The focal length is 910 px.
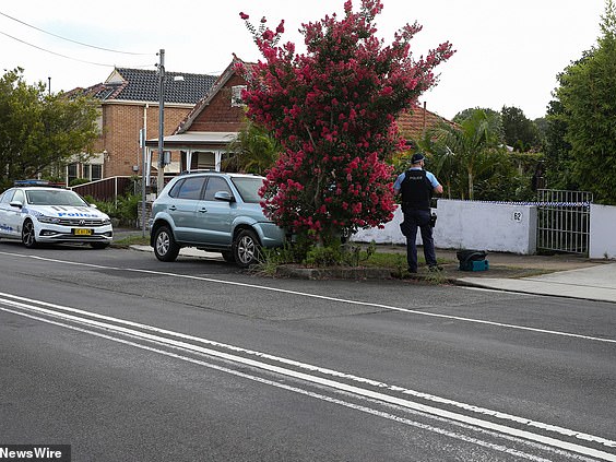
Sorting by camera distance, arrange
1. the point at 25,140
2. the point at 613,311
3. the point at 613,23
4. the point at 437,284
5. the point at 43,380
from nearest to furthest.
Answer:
the point at 43,380 < the point at 613,311 < the point at 437,284 < the point at 613,23 < the point at 25,140

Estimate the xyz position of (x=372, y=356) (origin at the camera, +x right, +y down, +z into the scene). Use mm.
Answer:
(559, 1081, 7838)

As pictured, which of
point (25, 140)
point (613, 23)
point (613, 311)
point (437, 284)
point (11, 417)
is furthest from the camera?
point (25, 140)

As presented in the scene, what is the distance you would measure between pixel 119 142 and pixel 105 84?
4.48 metres

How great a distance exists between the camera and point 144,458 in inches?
195

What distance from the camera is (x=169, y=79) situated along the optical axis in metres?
50.9

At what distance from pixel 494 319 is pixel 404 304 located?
149 cm

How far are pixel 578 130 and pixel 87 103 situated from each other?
75.3 ft

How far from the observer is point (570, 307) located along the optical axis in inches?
458

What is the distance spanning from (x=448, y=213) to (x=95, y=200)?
59.2 feet

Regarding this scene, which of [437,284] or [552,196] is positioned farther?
[552,196]

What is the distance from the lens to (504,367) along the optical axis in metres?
7.52

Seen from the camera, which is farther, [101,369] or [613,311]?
[613,311]

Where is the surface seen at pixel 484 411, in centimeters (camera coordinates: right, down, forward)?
(116, 119, 601)

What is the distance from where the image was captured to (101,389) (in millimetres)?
6466

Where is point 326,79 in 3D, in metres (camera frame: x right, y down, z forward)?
(0.29, -2.42, 14.53)

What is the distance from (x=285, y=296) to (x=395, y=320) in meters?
2.36

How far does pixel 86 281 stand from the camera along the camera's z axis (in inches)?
532

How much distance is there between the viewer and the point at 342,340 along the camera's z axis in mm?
8655

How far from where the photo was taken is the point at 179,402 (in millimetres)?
6124

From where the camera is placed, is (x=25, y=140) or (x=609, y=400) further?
(x=25, y=140)

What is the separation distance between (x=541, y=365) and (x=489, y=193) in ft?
49.6

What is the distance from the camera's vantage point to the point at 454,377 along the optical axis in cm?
705
